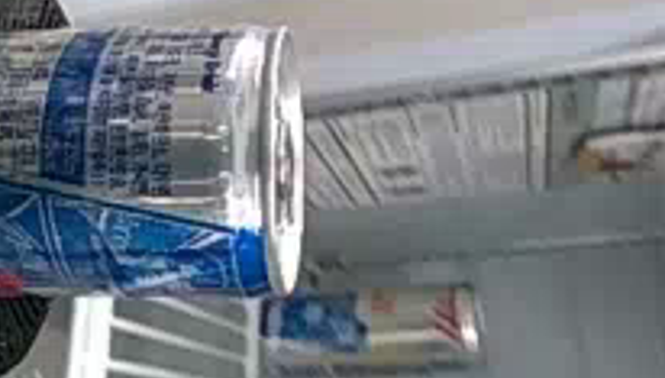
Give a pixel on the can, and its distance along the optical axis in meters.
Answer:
(143, 159), 0.120 meters

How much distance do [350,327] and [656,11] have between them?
24.3cm

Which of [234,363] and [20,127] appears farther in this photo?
[234,363]

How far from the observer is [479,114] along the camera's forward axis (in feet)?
1.08

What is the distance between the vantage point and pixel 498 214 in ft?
1.56

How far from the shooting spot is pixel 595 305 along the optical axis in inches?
21.88

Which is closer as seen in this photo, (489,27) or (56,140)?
(56,140)

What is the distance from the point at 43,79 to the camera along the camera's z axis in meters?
0.12

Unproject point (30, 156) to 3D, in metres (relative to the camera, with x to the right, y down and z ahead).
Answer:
(-0.053, -0.006, 0.121)

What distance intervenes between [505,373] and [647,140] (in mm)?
268

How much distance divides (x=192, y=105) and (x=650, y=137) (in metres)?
0.29

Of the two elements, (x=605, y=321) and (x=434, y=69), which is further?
(x=605, y=321)

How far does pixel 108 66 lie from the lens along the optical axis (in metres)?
0.13

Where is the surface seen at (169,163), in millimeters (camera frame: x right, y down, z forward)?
(-28, -5, 119)

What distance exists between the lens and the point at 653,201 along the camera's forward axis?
45.0 cm

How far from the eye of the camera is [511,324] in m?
0.57

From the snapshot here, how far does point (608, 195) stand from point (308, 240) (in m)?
0.21

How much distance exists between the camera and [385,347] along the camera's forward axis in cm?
41.3
